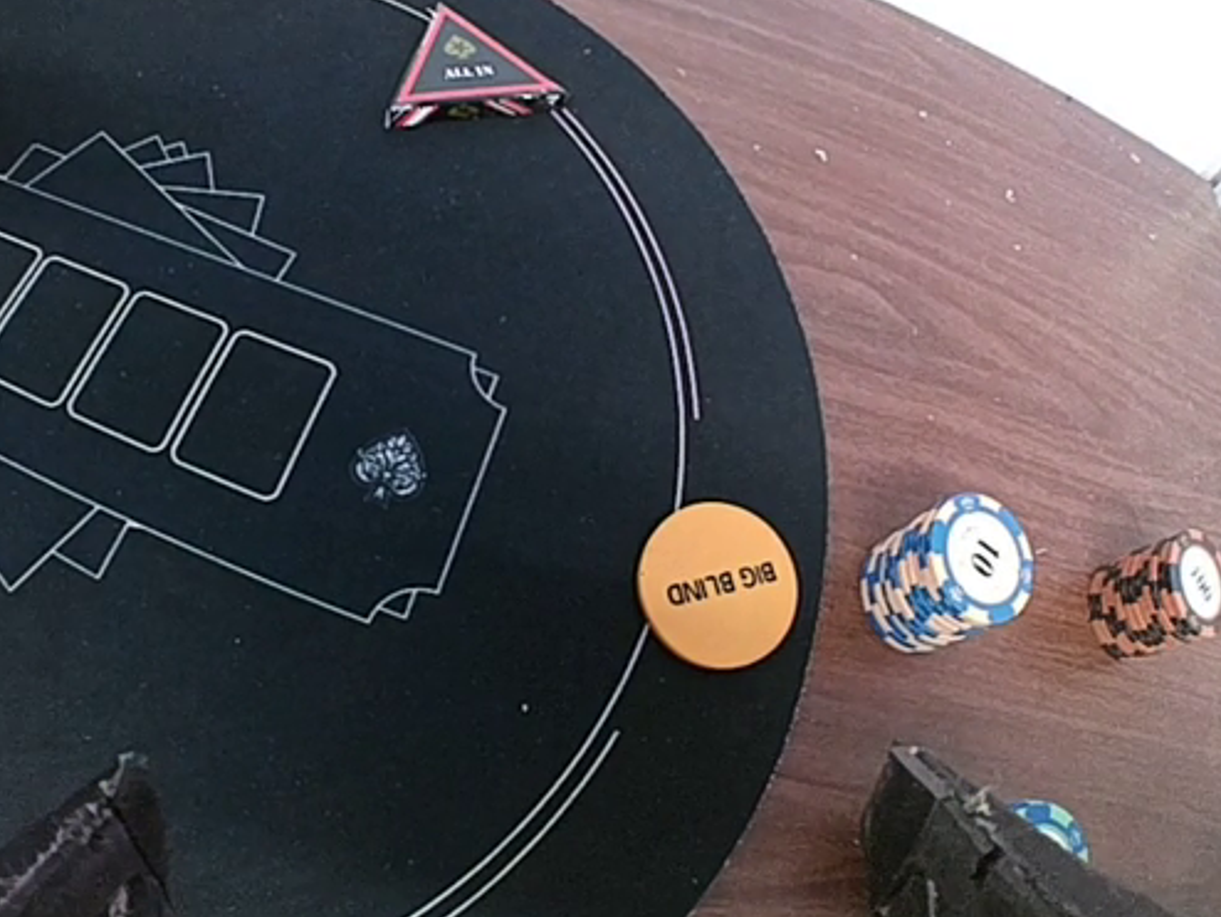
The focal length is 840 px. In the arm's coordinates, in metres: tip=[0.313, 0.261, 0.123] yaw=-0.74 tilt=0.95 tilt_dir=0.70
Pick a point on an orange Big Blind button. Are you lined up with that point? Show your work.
Orange Big Blind button: pixel (715, 577)
Where the gripper would land if lowered straight down: (450, 819)
Gap right in the picture ≈ 0.074 m
Gap up in the picture ≈ 0.065 m
Picture right, in the arm's axes = (cos(yaw), sin(yaw)) = (cos(-0.74), sin(-0.74)) = (0.738, -0.674)
Picture up, in the arm's axes = (-sin(yaw), cos(yaw)) = (0.674, 0.738)
Move = gap right × picture right + gap up × picture up = 0.074 × (0.738, -0.674) + 0.065 × (0.674, 0.738) = (0.098, -0.002) m
Target = tip + move = (0.313, 0.261) + (0.098, -0.002) = (0.411, 0.259) m
Length of the move = √(0.098² + (-0.002)²) = 0.098 m
Lined up (within 0.02 m)? 0.098 ≥ 0.02, so no
